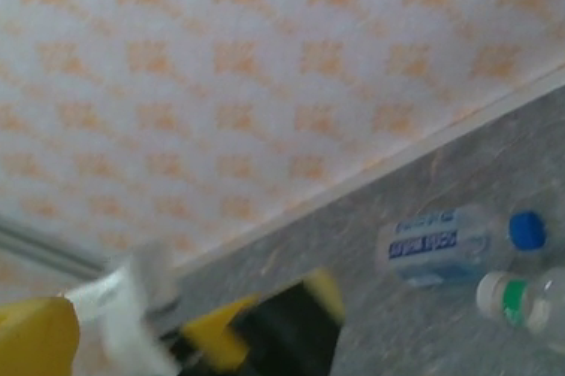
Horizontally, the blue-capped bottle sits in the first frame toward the right.
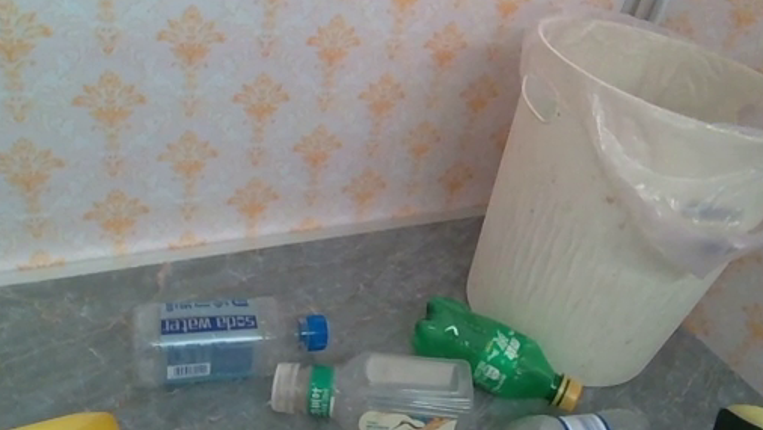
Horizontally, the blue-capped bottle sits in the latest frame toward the left.
